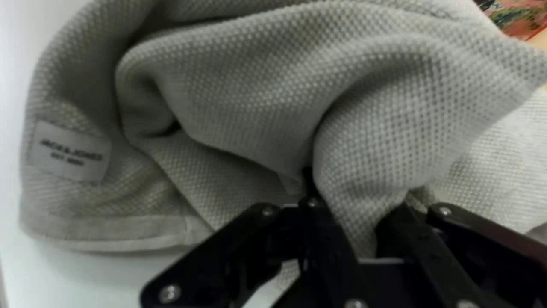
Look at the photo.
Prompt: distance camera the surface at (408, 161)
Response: Measured from the camera, the surface at (408, 161) is 0.112m away.

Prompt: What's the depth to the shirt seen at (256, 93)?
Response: The z-distance from the camera to the shirt seen at (256, 93) is 0.120m.

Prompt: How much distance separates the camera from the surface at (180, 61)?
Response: Seen from the camera, the surface at (180, 61) lies at a depth of 0.116m.

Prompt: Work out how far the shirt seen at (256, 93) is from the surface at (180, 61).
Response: The vector from the shirt seen at (256, 93) to the surface at (180, 61) has a length of 0.030m.

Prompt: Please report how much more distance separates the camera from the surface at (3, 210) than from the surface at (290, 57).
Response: Taking the surface at (290, 57) as the reference, the surface at (3, 210) is farther away by 0.028m.

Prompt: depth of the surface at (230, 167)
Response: The range from the camera to the surface at (230, 167) is 0.170m.

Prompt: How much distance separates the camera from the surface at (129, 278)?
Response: The surface at (129, 278) lies at roughly 0.150m from the camera.

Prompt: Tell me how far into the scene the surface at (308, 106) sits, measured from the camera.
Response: The surface at (308, 106) sits 0.115m from the camera.

